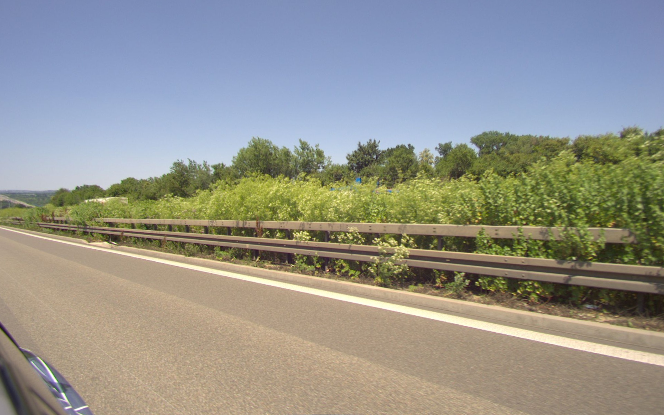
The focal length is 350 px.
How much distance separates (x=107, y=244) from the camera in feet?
56.4

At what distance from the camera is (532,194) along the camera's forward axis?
5.10m

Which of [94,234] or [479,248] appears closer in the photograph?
[479,248]

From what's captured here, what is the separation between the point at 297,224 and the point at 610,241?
5715mm

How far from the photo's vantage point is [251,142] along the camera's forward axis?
51906 millimetres

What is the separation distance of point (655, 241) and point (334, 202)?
5163mm

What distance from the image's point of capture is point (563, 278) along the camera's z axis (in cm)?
450

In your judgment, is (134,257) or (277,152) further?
(277,152)

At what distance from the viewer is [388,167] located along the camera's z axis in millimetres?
37818

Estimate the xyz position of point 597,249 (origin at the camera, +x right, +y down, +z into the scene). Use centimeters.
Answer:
(350, 54, 446)

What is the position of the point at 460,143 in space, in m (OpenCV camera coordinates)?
(12.58, -5.79, 32.61)

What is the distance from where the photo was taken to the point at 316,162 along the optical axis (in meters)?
45.2

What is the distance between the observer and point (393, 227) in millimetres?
6409

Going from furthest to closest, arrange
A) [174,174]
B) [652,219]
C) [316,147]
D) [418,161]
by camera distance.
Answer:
[174,174] > [316,147] > [418,161] > [652,219]

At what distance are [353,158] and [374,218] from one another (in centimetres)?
3238

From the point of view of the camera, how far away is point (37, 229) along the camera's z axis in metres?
28.4

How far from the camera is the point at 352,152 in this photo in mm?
39836

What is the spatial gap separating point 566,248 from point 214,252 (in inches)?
374

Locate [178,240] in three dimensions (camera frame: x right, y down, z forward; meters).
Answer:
(-4.98, 1.10, 11.59)

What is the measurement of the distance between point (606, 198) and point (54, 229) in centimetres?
3025

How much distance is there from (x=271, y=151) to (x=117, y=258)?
3897cm

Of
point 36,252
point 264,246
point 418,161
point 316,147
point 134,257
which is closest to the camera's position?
point 264,246
